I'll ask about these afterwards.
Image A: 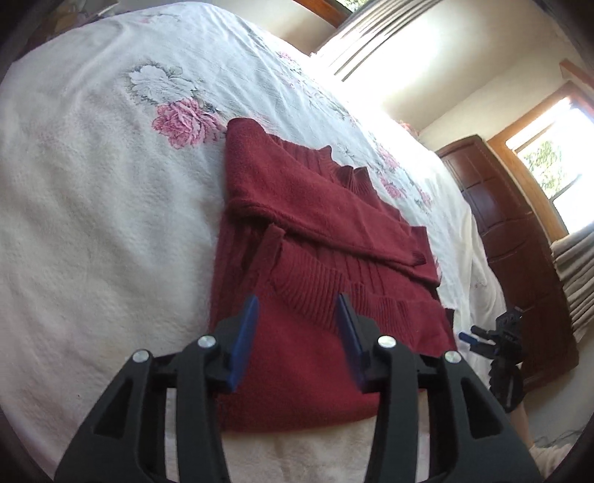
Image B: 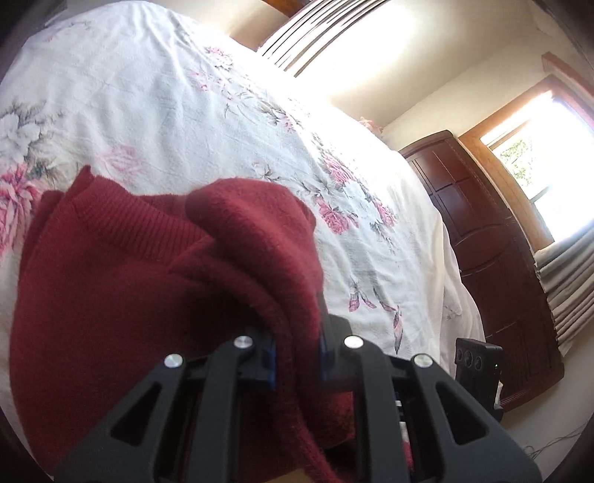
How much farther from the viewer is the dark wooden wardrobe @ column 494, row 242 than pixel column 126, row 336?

75.6 cm

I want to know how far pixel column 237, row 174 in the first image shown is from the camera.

22.3 cm

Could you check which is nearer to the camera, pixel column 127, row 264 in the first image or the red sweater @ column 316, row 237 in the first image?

pixel column 127, row 264 in the first image

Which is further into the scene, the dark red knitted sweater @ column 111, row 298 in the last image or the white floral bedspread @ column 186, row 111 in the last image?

the white floral bedspread

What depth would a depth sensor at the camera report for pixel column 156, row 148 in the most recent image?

26.4 cm

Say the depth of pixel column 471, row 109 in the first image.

136.0 cm

